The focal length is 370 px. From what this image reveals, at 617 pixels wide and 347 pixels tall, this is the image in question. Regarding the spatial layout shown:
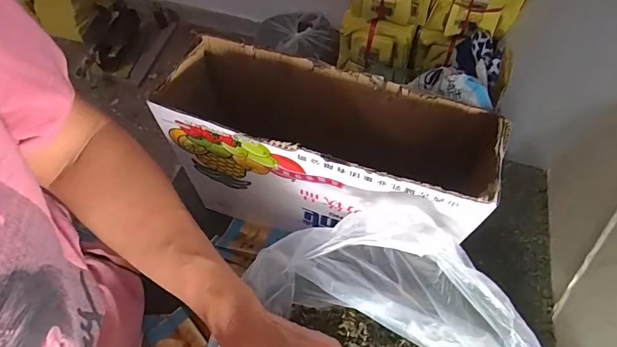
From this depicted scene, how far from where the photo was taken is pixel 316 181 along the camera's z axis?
0.39 m

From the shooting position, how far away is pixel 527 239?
0.57m

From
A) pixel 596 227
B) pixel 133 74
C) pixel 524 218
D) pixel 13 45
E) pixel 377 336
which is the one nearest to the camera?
pixel 13 45

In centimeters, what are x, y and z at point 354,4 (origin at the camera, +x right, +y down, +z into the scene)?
(15.1, -54.9, 120.0)

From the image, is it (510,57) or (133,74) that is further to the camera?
(133,74)

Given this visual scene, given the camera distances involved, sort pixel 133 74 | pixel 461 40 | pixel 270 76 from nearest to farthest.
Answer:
pixel 270 76, pixel 461 40, pixel 133 74

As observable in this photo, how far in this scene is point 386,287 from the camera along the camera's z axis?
0.36 metres

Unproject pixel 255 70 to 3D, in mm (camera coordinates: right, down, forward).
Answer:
(-63, -121, 434)

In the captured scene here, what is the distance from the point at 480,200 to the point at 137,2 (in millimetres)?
2306

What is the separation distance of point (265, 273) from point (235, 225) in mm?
228

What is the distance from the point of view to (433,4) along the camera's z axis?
1.10m

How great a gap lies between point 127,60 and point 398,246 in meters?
2.03

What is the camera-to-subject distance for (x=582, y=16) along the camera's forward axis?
77.0cm

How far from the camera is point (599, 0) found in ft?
2.38

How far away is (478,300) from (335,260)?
0.13 metres

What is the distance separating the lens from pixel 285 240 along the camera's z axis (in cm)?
36.5

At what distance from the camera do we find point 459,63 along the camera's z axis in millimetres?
1106

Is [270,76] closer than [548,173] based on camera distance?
Yes

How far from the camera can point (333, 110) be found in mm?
438

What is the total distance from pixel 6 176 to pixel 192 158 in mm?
250

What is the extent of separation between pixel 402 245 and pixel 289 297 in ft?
0.39

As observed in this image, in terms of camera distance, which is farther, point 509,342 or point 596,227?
point 596,227

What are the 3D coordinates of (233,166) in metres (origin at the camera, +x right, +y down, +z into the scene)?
(-0.087, -0.008, 0.432)
